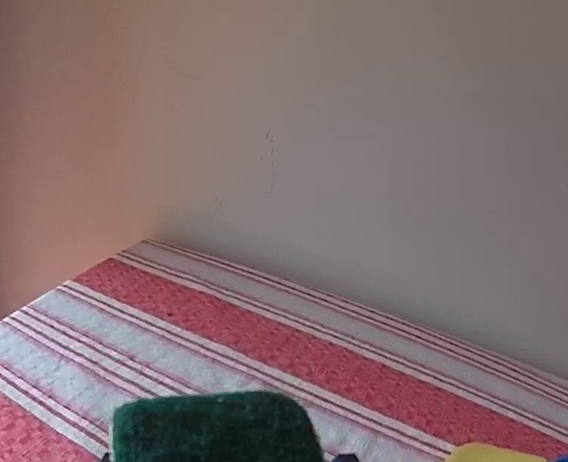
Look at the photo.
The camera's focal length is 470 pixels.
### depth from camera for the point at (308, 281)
approx. 41.2 centimetres

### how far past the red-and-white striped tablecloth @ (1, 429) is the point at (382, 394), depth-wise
approx. 8.7 centimetres

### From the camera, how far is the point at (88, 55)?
approx. 41.9 centimetres

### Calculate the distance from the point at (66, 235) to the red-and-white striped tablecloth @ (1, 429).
approx. 34.4 centimetres

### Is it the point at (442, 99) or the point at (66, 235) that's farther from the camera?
the point at (66, 235)

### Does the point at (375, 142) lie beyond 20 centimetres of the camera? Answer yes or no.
yes

